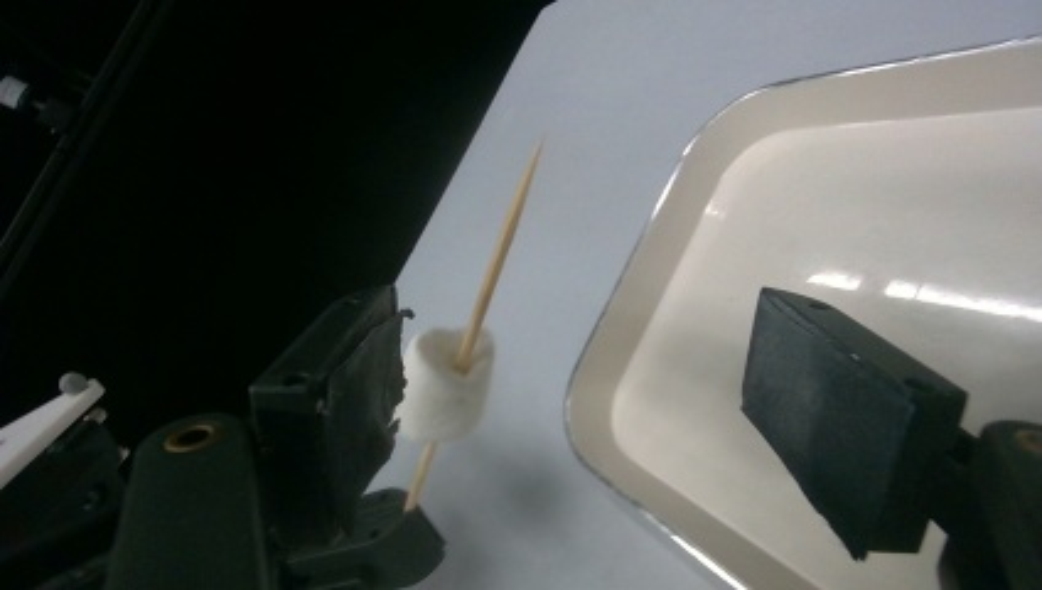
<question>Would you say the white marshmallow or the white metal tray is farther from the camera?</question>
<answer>The white metal tray.</answer>
